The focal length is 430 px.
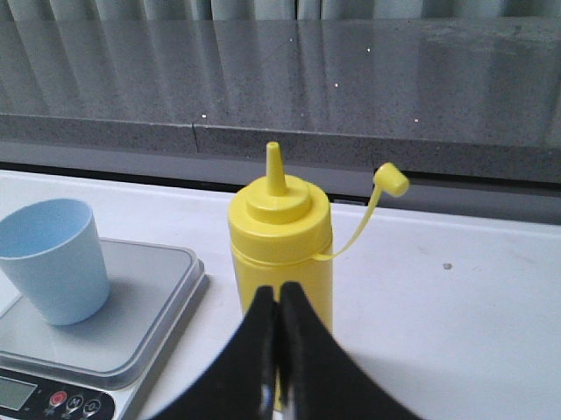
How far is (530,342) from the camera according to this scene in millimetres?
355

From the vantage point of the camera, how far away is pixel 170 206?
1.857 feet

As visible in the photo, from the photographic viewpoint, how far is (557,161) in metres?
0.430

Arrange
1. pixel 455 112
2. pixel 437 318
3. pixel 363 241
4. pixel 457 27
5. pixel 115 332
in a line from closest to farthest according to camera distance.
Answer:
1. pixel 115 332
2. pixel 437 318
3. pixel 363 241
4. pixel 455 112
5. pixel 457 27

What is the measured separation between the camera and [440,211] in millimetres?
517

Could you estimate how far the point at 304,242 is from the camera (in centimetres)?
23.3

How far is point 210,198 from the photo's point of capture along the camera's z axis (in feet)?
1.887

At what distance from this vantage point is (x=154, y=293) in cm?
37.6

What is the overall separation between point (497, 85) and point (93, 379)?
0.576m

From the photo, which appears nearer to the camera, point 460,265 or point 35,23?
point 460,265

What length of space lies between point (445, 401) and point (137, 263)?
0.938 feet

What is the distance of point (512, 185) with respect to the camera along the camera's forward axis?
48.7cm

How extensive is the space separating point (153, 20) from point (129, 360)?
3.332 feet

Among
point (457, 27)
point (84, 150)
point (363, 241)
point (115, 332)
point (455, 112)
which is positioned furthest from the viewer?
point (457, 27)

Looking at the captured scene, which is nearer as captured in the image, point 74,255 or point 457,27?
point 74,255

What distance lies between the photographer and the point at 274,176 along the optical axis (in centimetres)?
23.7

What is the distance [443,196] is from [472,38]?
1.411 ft

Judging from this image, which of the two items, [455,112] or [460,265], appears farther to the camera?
[455,112]

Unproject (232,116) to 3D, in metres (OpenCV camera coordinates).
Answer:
(-0.057, -0.107, 0.552)

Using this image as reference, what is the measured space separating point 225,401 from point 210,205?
0.503 meters

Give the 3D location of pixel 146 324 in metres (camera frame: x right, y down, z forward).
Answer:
(-0.105, 0.100, 0.349)

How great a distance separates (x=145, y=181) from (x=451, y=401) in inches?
18.87

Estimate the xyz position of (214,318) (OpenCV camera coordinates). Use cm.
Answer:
(-5.8, 10.9, 39.7)
